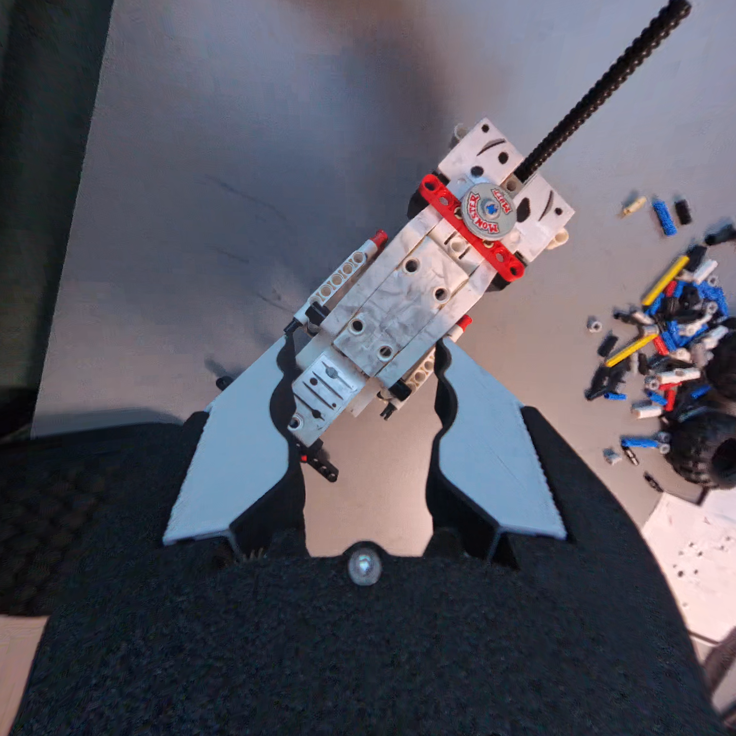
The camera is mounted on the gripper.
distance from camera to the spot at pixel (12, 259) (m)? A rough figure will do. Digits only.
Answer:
0.17
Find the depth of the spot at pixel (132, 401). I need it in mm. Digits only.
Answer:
208
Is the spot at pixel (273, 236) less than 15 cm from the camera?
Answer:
No.
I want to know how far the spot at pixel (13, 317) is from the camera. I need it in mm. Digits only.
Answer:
183
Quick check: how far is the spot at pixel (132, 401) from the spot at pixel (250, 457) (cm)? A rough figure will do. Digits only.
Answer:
19
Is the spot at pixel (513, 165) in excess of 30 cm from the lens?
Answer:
No.
